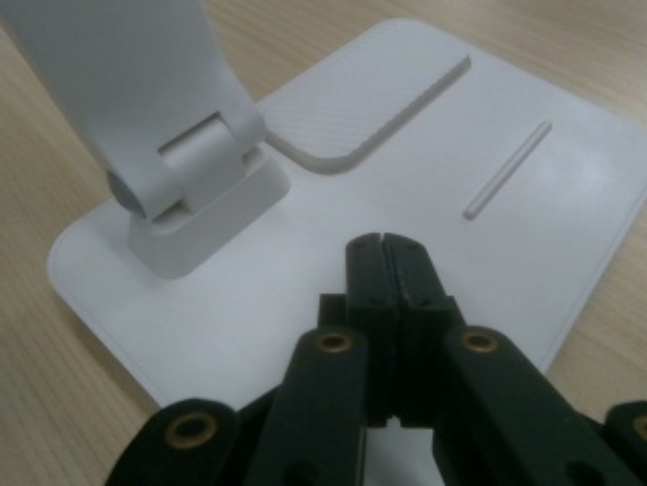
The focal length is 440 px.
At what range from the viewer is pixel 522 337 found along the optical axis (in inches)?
4.27

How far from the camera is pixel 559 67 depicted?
0.649 feet

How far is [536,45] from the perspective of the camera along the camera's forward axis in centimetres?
20.8

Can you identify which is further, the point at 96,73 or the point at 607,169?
the point at 607,169

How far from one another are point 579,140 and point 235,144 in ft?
0.38

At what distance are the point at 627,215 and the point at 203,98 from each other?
127mm

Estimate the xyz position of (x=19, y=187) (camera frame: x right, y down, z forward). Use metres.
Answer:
(-0.110, -0.020, 0.162)

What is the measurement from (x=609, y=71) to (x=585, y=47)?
0.02 metres

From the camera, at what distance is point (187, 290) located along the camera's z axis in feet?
0.38

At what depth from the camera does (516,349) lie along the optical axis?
66mm

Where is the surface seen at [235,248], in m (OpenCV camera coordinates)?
(-0.024, 0.001, 0.124)

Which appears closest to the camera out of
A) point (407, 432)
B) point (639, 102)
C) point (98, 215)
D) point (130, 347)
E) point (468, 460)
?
point (468, 460)

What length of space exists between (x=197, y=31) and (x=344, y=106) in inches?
2.49

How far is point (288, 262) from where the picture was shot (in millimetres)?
121

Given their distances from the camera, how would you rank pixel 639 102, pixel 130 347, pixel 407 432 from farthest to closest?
pixel 639 102 → pixel 130 347 → pixel 407 432

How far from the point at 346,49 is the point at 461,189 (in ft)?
0.26

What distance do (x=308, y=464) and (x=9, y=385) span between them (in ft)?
0.36

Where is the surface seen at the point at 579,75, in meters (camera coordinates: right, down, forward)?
(0.116, -0.076, 0.194)

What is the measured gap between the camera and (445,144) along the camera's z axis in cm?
14.6

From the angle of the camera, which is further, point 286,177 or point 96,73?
point 286,177

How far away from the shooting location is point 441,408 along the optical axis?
2.75 inches

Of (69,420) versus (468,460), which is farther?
(69,420)

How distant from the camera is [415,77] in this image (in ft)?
0.52
